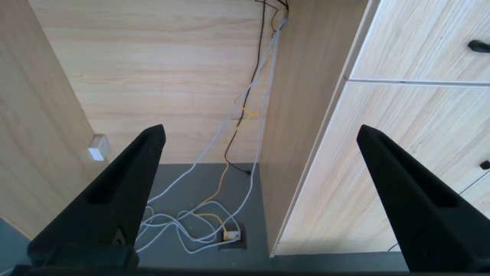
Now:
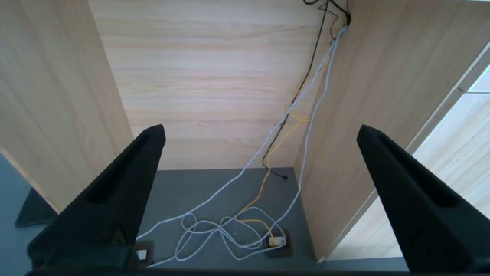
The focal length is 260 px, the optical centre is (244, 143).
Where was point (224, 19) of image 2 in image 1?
[164, 12]
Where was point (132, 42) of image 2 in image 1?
[76, 34]
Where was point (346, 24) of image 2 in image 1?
[286, 17]
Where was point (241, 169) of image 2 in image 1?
[205, 164]
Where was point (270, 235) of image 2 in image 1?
[223, 229]
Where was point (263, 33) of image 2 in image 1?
[206, 26]
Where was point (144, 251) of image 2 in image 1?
hidden
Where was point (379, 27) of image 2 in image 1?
[303, 18]
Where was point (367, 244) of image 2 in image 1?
[311, 240]
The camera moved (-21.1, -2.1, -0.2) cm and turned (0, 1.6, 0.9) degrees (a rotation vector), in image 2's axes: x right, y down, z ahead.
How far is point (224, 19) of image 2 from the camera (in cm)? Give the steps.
Match in image 1: (164, 12)
Lens distortion: small
With the camera's turn undone = (164, 12) rotated by (0, -1.6, -0.9) degrees = (154, 12)
Shift in x = 154 - 224 = -70 px
Pixels from centre = 154 - 244 = -90 px
Depth = (focal length * move right - pixels from centre * move ahead) / shift = (260 * (-21.1) - (-90) * (-0.2)) / (-70) = (-5486 - 18) / (-70) = -5504 / (-70) = 78.6 cm
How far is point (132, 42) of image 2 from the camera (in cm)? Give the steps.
Match in image 1: (76, 34)
Lens distortion: small
With the camera's turn undone = (76, 34) rotated by (0, -1.6, -0.9) degrees = (64, 35)
Shift in x = 64 - 132 = -68 px
Pixels from centre = 64 - 244 = -180 px
Depth = (focal length * move right - pixels from centre * move ahead) / shift = (260 * (-21.1) - (-180) * (-0.2)) / (-68) = (-5486 - 36) / (-68) = -5522 / (-68) = 81.2 cm
